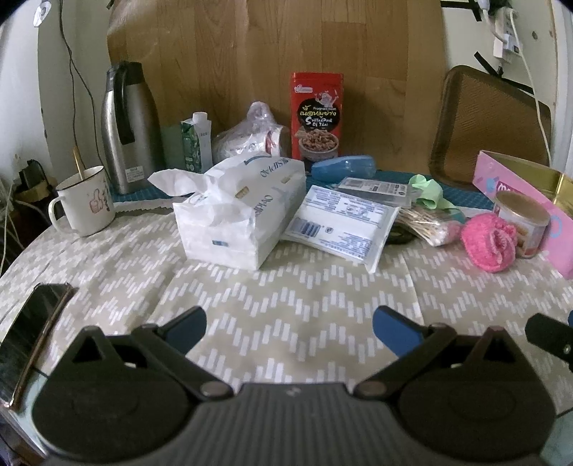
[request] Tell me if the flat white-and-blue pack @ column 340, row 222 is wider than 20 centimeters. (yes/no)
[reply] no
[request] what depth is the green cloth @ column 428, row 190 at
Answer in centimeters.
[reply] 31.5 centimeters
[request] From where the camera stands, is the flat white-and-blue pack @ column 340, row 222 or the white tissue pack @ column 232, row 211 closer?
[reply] the white tissue pack
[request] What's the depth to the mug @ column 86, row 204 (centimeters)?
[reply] 28.8 centimeters
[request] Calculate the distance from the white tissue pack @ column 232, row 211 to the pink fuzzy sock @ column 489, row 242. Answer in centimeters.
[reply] 23.3 centimeters
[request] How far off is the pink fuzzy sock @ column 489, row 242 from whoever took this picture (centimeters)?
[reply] 20.1 centimeters
